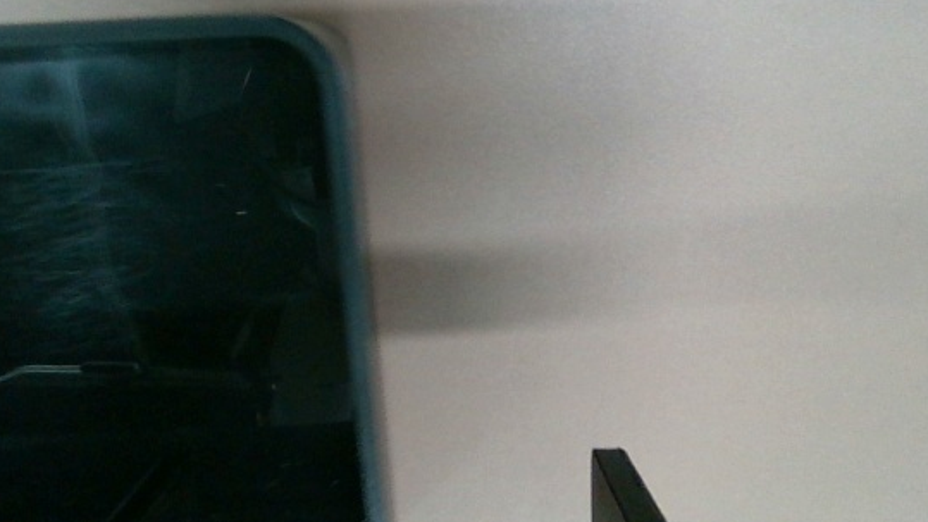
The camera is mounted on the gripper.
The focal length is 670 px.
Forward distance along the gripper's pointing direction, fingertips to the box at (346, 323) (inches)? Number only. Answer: 3.3
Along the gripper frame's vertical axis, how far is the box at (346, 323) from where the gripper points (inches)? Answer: 0.5 up
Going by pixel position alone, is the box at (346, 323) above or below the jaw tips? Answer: above
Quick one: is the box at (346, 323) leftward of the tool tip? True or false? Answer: true
